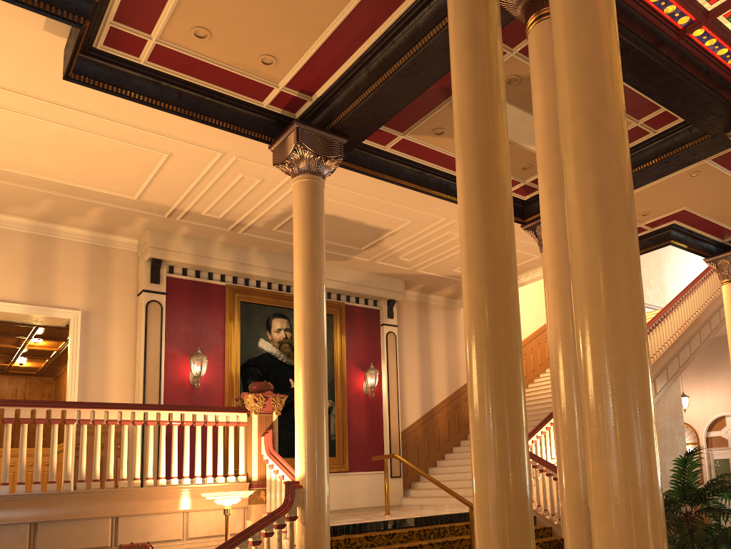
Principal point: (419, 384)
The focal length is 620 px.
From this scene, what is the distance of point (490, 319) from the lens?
369cm

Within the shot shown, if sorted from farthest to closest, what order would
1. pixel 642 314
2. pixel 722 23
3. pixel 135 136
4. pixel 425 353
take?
pixel 425 353, pixel 135 136, pixel 722 23, pixel 642 314

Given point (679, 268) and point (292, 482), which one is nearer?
point (292, 482)

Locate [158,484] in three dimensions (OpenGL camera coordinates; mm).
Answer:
(-2737, -1065, -6684)

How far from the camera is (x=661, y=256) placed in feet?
71.6

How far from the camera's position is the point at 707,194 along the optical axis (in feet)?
31.9

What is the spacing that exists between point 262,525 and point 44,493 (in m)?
2.10

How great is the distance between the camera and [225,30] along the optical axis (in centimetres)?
572

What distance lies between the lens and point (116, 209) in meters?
9.42

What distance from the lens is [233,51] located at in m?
6.00

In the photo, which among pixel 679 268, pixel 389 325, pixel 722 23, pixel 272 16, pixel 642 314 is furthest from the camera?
pixel 679 268

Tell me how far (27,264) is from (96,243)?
1.09 m

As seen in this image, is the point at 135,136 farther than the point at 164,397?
No

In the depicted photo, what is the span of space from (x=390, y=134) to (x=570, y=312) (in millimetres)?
4418

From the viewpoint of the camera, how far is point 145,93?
6233 millimetres

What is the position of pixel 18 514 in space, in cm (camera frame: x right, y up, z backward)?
(-370, -121, -583)

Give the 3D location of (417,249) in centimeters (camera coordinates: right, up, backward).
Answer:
(2, 254, -1166)

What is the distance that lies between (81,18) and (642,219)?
8.61m

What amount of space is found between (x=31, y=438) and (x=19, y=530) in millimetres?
9366

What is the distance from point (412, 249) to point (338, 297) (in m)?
2.03

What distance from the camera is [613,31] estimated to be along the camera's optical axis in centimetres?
329

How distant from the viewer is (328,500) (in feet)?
21.0

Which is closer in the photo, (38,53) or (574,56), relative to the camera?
(574,56)
